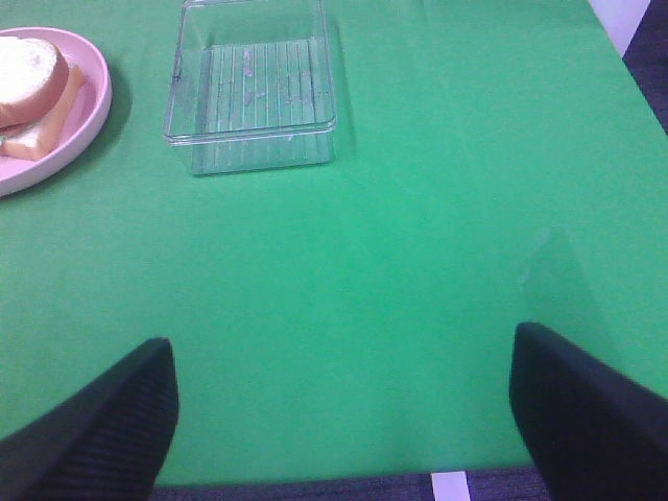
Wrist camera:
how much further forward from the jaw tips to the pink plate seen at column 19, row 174 30.3 centimeters
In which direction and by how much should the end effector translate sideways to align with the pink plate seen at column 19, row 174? left: 23.9 centimeters
